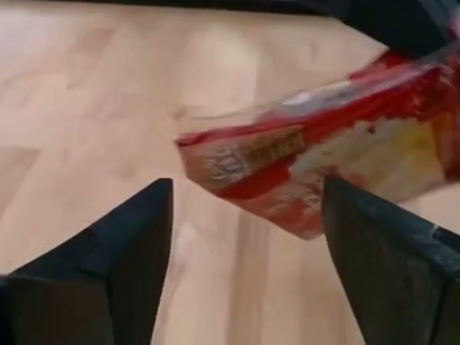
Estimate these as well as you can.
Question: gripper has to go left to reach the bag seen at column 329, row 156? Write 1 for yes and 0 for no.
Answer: 0

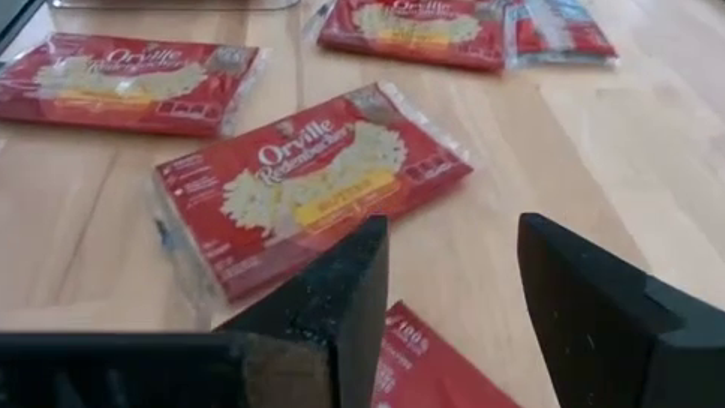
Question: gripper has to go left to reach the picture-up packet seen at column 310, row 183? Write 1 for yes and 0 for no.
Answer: 1

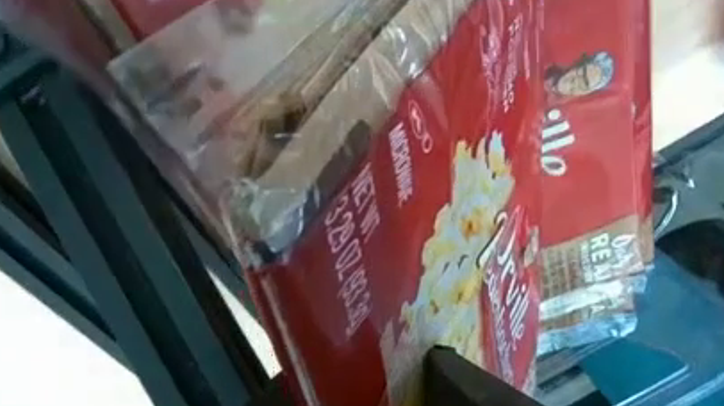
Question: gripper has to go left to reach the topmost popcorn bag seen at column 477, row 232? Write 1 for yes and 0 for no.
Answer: 0

